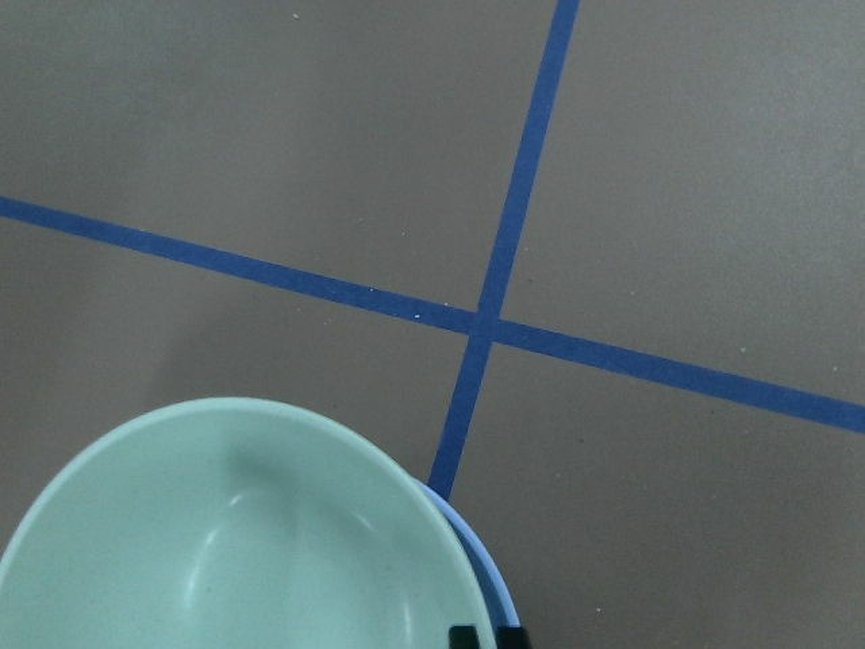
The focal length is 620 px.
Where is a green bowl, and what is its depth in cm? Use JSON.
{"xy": [223, 523], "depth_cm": 21.2}
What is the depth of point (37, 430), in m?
0.284
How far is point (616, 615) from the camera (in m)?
0.228
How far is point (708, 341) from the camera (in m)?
0.242
